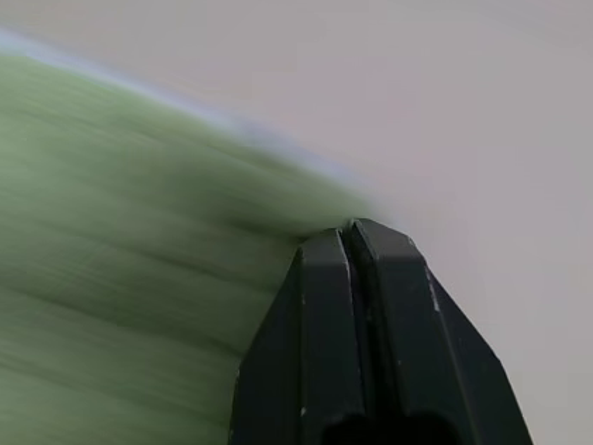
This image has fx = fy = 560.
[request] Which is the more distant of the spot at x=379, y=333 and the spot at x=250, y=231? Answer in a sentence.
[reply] Of the pair the spot at x=379, y=333 and the spot at x=250, y=231, the one farther out is the spot at x=250, y=231.
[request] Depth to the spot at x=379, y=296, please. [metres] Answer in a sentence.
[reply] The depth at the spot at x=379, y=296 is 0.069 m.
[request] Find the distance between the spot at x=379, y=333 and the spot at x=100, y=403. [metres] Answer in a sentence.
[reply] The distance of the spot at x=379, y=333 from the spot at x=100, y=403 is about 0.042 m.
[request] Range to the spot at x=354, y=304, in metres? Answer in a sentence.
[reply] Seen from the camera, the spot at x=354, y=304 lies at a depth of 0.071 m.
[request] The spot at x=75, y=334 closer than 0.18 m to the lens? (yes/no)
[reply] yes
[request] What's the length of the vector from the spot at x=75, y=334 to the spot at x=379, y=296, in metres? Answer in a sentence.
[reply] The estimated distance from the spot at x=379, y=296 to the spot at x=75, y=334 is 0.046 m.
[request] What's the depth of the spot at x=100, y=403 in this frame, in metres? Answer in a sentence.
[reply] The distance between the lens and the spot at x=100, y=403 is 0.079 m.
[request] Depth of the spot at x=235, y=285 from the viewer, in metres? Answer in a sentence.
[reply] The camera's distance to the spot at x=235, y=285 comes out to 0.090 m.
